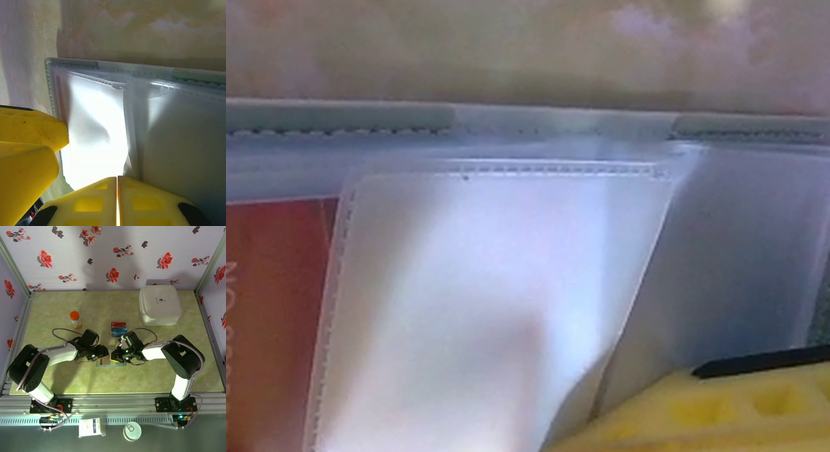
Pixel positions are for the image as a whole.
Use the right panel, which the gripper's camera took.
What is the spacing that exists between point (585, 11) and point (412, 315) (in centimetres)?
5.0

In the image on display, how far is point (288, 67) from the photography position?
90 mm

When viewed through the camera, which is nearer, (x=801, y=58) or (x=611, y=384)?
(x=611, y=384)

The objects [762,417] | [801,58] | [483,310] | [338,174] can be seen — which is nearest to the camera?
[338,174]

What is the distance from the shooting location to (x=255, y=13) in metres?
0.085

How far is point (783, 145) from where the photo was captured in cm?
14.8

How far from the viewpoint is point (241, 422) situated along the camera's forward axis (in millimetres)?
88

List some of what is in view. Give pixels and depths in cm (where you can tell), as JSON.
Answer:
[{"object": "red-orange credit card", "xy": [247, 329], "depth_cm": 8.5}, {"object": "lifted clear sleeve", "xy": [461, 329]}]

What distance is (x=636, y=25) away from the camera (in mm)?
125

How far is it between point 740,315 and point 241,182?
101 millimetres

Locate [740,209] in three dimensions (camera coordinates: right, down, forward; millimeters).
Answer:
(35, -3, 143)

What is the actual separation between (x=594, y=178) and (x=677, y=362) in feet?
0.151

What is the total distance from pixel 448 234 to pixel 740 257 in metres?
0.066

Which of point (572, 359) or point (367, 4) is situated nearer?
point (367, 4)

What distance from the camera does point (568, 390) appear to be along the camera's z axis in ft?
0.415

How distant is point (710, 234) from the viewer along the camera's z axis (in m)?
0.139

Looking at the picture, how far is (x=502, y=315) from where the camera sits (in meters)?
0.111

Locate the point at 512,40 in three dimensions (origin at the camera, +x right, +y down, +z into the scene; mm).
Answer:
(-2, -25, 110)
